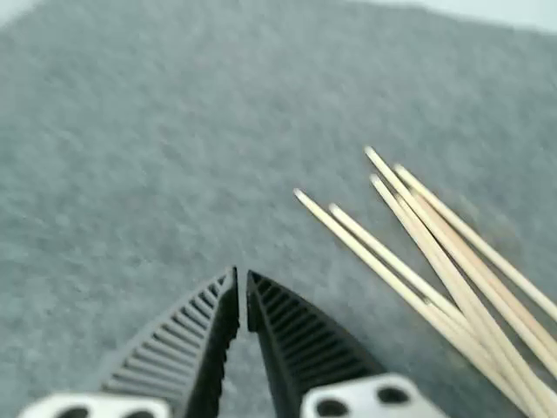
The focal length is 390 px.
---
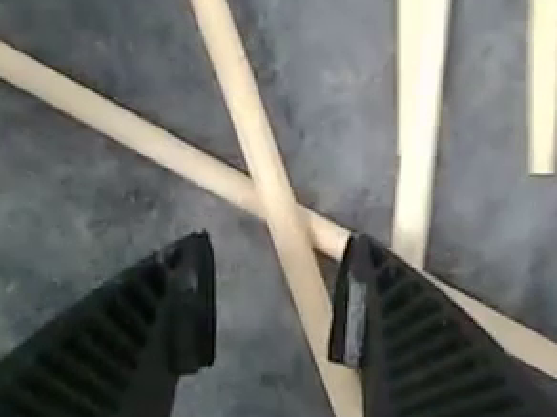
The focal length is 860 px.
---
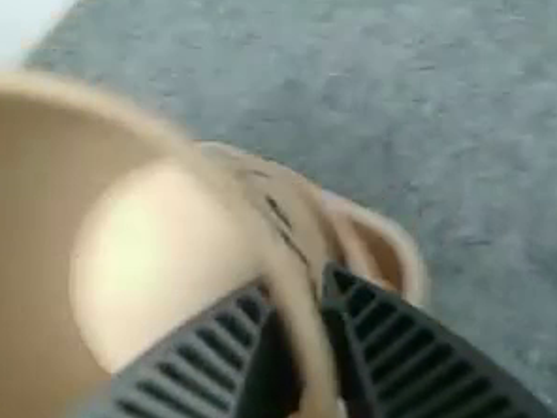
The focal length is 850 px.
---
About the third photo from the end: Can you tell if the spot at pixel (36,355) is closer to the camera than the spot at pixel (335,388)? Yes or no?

No.

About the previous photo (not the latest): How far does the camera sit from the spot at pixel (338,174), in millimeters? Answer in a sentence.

The camera depth at the spot at pixel (338,174) is 158 millimeters.

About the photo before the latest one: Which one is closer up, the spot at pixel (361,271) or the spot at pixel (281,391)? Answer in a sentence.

Between the spot at pixel (361,271) and the spot at pixel (281,391), the one that comes first in depth is the spot at pixel (361,271).

